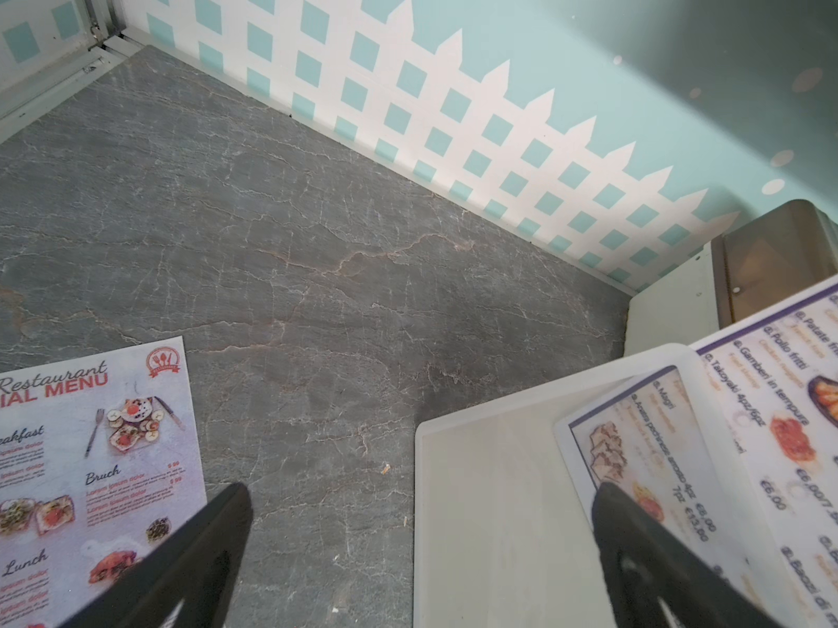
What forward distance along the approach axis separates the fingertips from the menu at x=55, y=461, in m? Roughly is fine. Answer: 0.09 m in the pointing direction.
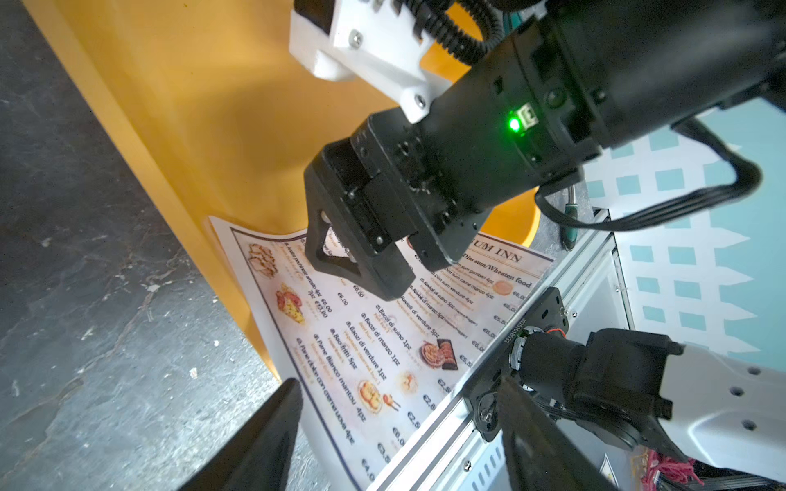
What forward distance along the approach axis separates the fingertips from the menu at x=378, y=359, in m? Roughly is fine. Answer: 0.04 m in the pointing direction.
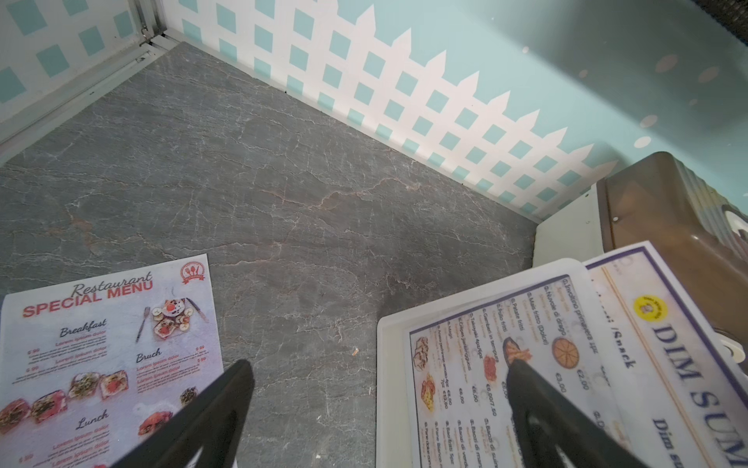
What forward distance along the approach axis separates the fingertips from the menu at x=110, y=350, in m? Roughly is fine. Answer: 0.09 m in the pointing direction.
